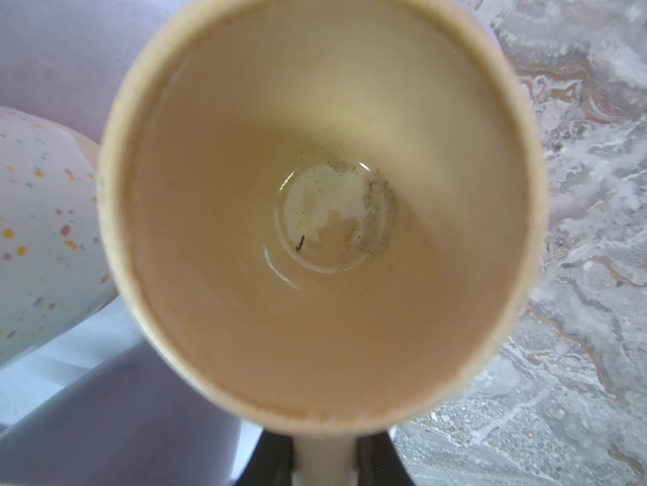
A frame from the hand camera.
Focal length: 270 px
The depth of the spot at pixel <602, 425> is 16.9 centimeters.
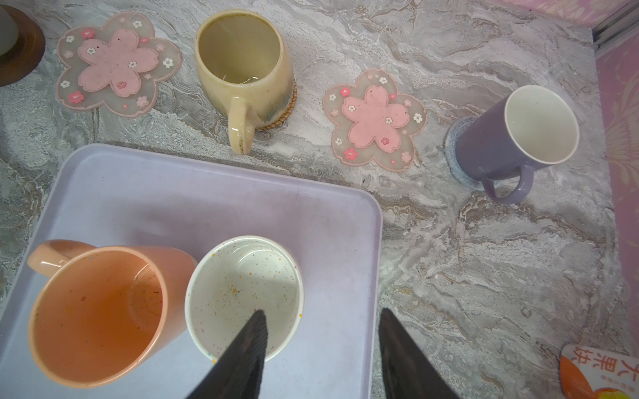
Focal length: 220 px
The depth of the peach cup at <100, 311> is 20.4 centimeters.
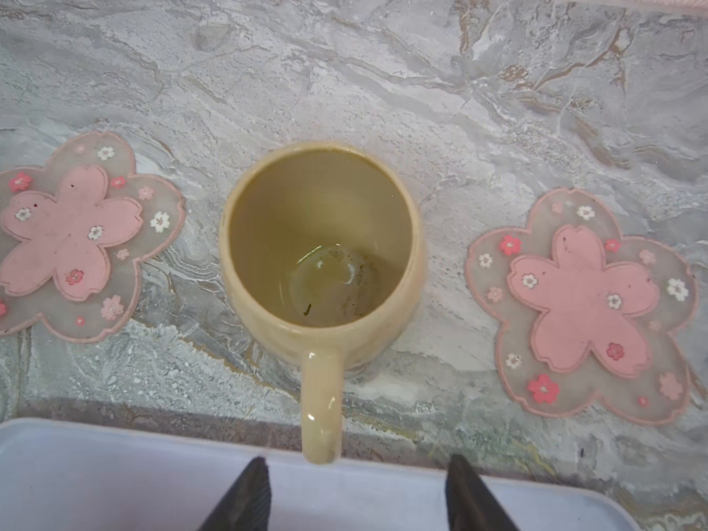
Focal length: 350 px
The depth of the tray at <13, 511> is 19.2 centimeters.
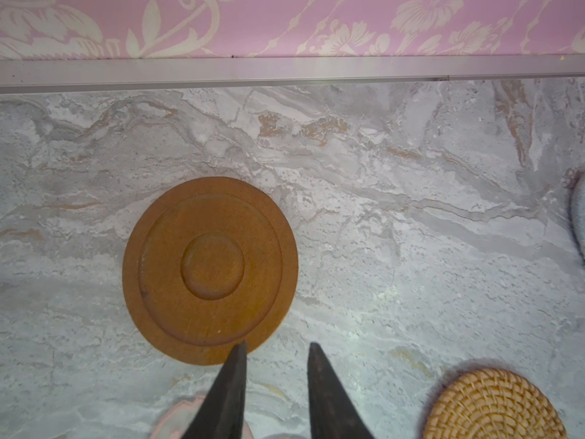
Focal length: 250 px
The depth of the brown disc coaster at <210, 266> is 15.9 centimeters.
